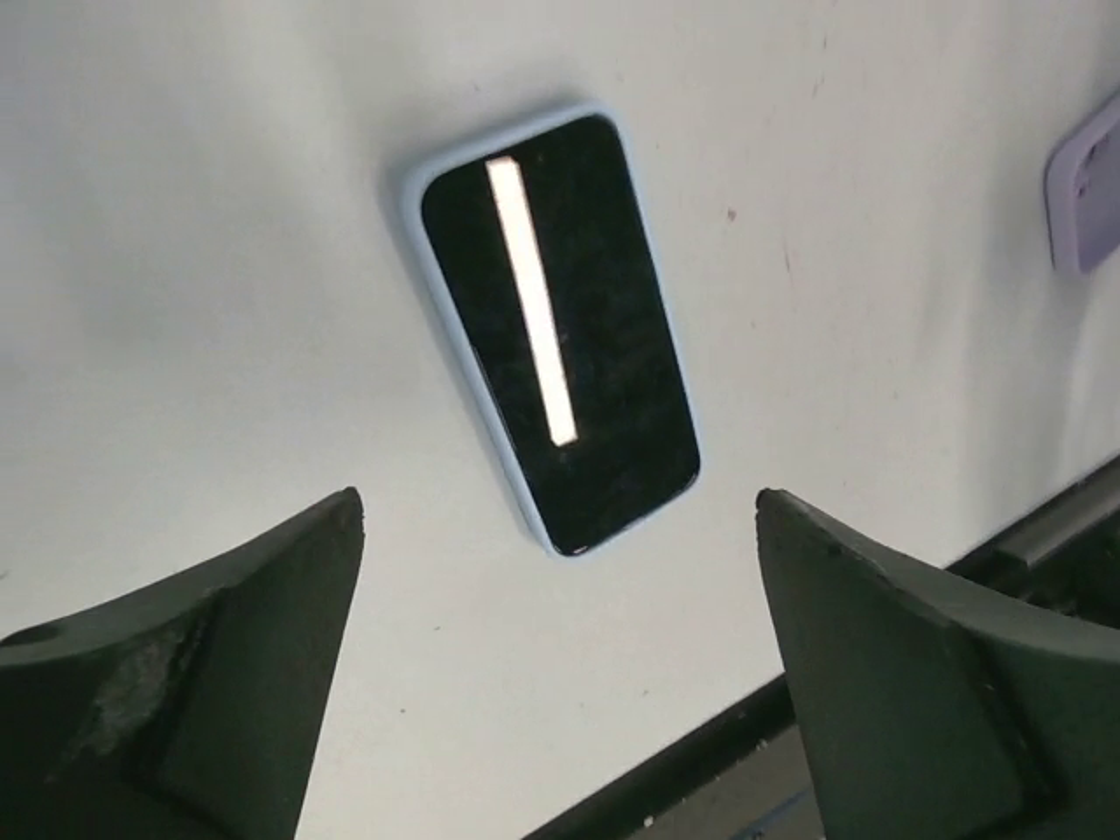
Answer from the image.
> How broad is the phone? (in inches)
That'd be about 2.9 in.
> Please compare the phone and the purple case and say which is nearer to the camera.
I'd say the phone.
